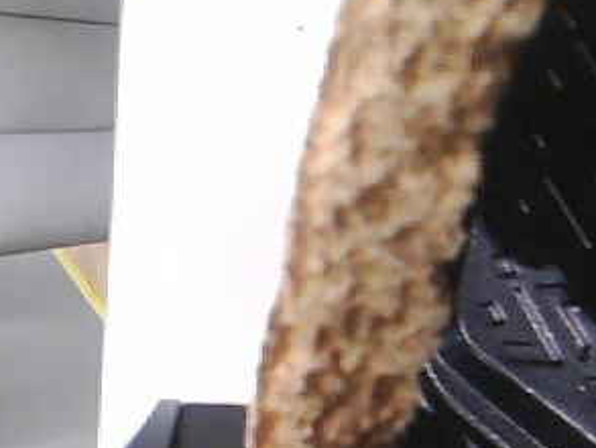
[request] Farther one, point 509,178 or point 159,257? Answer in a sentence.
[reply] Point 159,257, it's more distant.
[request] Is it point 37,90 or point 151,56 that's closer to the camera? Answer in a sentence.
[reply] Point 151,56 is closer to the camera.
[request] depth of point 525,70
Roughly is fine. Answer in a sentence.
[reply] It's 0.20 metres away.
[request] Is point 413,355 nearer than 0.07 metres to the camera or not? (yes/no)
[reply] No.
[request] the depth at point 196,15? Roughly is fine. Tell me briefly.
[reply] Somewhere near 0.47 metres.
